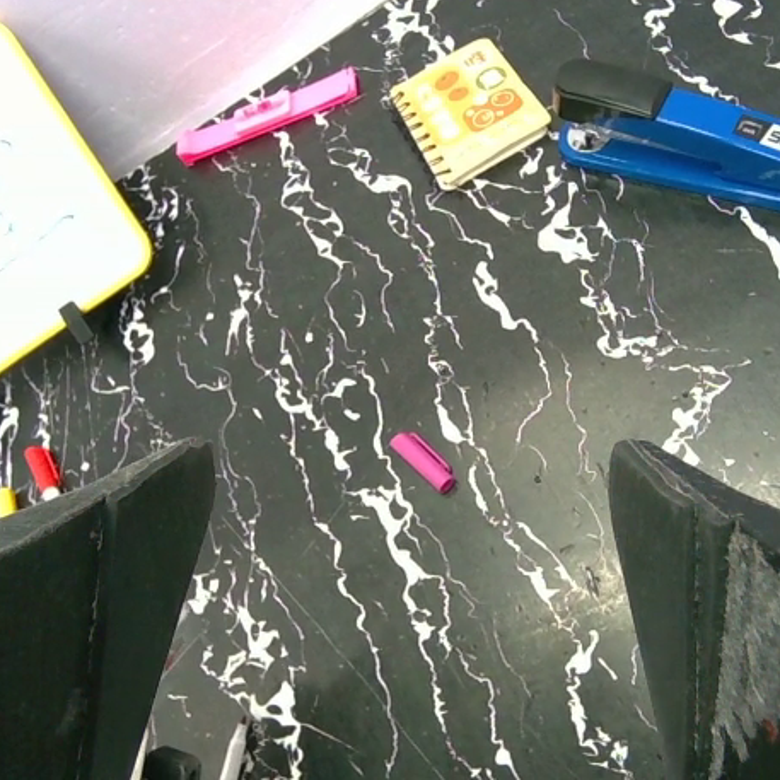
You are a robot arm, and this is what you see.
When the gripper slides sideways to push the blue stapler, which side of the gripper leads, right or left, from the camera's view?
right
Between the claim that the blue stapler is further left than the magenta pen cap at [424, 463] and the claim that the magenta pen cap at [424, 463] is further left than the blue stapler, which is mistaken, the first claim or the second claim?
the first claim
